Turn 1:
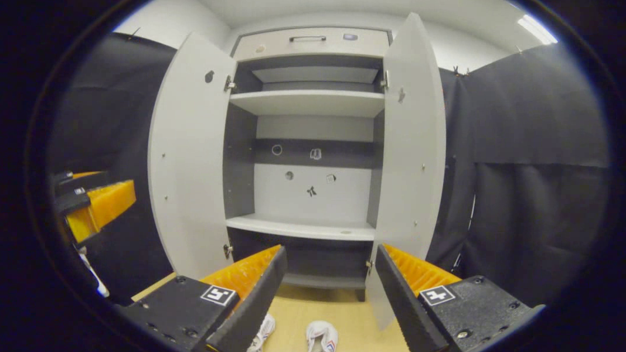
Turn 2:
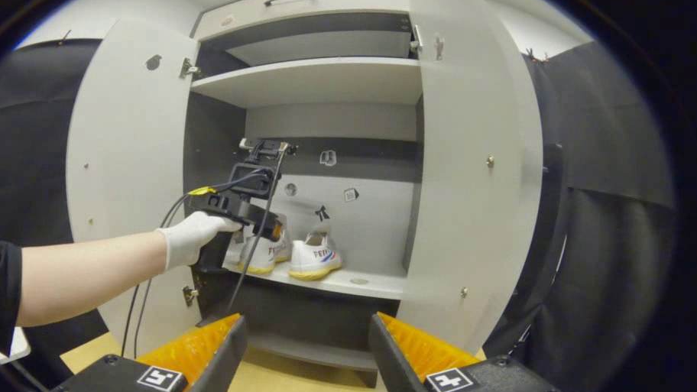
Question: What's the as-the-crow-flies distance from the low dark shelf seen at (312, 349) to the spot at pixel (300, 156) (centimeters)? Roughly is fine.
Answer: 56

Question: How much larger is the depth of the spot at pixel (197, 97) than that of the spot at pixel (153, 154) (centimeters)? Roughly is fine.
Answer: 10

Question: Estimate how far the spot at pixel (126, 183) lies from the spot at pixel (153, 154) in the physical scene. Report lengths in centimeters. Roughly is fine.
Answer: 9

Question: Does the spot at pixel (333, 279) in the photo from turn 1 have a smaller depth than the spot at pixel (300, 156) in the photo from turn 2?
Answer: Yes.

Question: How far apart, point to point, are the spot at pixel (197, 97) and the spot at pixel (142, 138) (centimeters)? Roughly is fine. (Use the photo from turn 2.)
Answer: 20

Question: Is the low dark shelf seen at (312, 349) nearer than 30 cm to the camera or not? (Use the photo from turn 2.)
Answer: No.

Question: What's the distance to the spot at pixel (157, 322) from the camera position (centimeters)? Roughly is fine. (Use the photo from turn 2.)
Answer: 32

